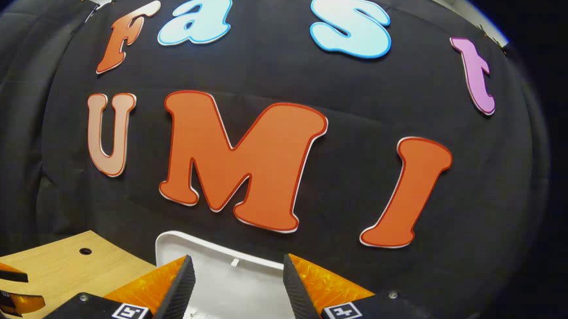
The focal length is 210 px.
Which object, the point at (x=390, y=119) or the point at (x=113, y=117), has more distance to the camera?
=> The point at (x=113, y=117) is farther.
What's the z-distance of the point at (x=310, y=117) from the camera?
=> Depth: 15.0 in.
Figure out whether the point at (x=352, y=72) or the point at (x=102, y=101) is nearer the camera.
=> That's the point at (x=352, y=72).
